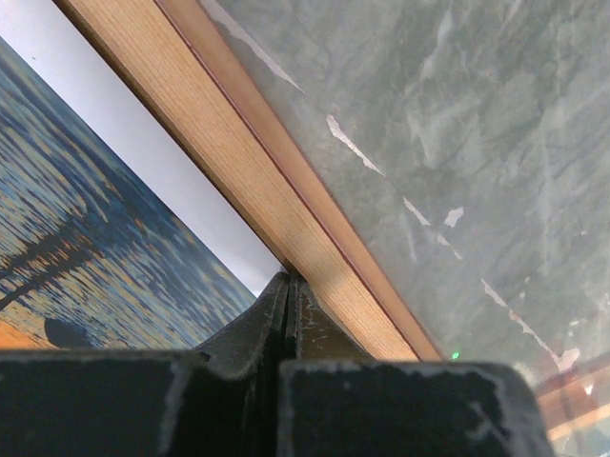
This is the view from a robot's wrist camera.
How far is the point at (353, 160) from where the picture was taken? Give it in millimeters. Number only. 132
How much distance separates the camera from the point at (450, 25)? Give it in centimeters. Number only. 11.4
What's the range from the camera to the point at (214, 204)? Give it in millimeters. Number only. 129
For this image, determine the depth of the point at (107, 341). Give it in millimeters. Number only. 153
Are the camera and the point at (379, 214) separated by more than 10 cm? yes
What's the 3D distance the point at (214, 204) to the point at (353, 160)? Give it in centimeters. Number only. 4.6
